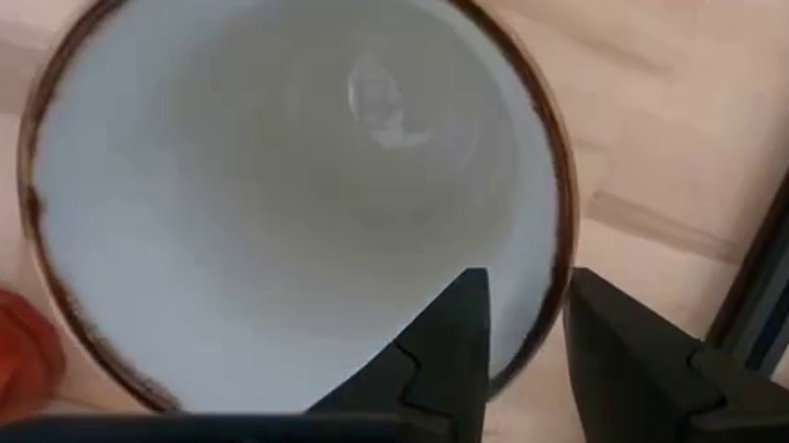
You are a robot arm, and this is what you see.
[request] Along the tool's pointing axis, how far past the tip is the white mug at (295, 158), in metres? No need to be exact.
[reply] 0.10 m
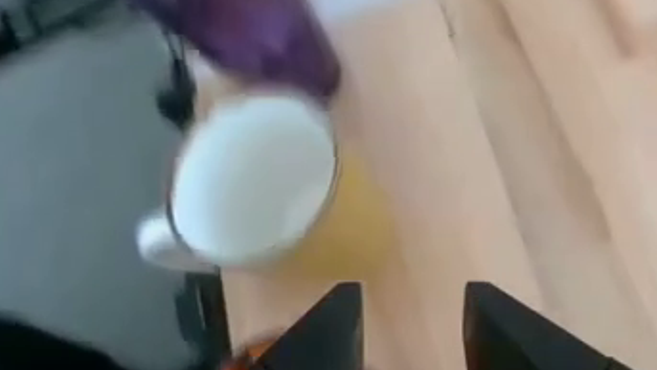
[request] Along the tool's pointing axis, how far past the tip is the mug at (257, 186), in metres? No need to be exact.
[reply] 0.18 m
